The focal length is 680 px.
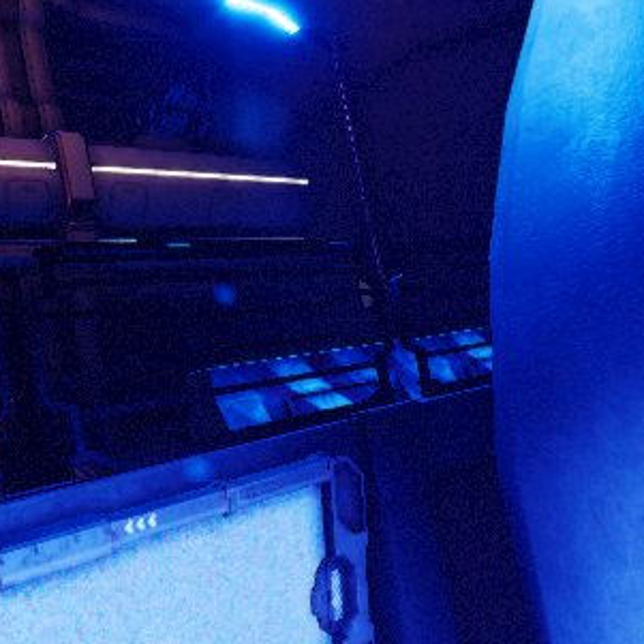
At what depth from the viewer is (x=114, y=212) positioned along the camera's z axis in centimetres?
975

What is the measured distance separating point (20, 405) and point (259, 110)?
7306 millimetres

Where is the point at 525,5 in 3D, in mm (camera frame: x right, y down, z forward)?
(2820, -4541, 10892)

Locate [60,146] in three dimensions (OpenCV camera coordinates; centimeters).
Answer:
(-359, -239, 909)

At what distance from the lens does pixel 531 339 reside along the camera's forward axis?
15.0 feet

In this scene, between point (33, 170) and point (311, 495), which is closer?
point (311, 495)

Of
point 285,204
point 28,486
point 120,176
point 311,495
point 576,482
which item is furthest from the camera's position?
point 285,204

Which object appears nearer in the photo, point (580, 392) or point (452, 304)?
point (580, 392)

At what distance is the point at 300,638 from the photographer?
3687mm

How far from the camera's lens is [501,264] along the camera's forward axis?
4.96 metres

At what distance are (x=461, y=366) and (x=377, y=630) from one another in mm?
3332

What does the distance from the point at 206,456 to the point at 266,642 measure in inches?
40.5

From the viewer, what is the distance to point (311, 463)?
3.72 metres

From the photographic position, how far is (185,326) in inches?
453

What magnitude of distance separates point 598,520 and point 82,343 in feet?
24.8

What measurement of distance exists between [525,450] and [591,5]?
333 centimetres

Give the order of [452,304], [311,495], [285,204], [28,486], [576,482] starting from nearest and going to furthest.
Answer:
1. [311,495]
2. [576,482]
3. [28,486]
4. [452,304]
5. [285,204]

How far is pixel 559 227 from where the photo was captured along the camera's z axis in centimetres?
464

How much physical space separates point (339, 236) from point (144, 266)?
3.49m

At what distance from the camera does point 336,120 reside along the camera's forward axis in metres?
12.1

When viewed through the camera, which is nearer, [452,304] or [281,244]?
[281,244]

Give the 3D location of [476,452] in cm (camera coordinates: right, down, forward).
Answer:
(113, 102, 543)

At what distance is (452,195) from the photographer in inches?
423
